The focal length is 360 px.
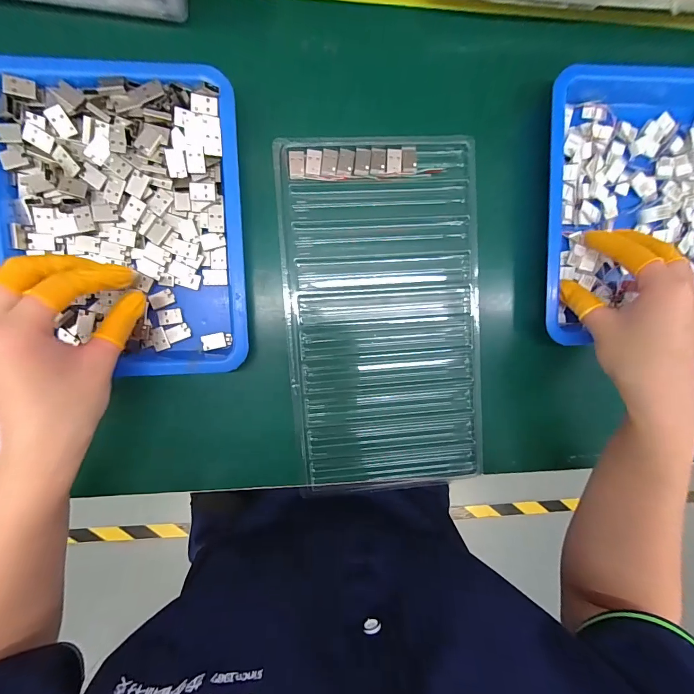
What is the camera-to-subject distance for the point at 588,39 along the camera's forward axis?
0.319 meters

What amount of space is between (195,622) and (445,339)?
0.276 meters

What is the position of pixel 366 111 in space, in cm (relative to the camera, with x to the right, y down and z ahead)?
(1.6, -19.8, 31.1)

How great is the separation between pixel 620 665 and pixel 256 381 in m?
0.315

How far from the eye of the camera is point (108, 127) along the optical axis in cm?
25.6

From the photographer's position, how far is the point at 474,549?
1.111 meters

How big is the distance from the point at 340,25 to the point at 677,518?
0.453m

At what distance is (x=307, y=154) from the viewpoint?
285 mm

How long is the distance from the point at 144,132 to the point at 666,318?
379 mm

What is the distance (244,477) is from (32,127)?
0.976 feet

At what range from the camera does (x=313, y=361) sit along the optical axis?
30.0 cm

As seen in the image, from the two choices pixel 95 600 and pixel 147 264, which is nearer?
pixel 147 264

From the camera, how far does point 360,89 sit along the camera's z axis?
306 mm

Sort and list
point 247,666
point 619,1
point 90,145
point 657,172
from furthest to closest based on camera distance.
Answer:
point 657,172 > point 619,1 > point 90,145 > point 247,666

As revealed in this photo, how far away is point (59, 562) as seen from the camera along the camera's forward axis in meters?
0.257

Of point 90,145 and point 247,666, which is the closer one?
point 247,666

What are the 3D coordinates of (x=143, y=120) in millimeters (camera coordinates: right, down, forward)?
(-143, -157, 255)

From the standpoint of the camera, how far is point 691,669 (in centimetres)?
21.4

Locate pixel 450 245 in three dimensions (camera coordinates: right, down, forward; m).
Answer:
(0.088, -0.085, 0.307)

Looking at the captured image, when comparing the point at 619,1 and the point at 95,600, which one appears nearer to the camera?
the point at 619,1

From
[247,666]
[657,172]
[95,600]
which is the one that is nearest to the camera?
[247,666]

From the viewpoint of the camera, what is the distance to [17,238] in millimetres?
255

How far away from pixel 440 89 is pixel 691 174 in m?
0.228
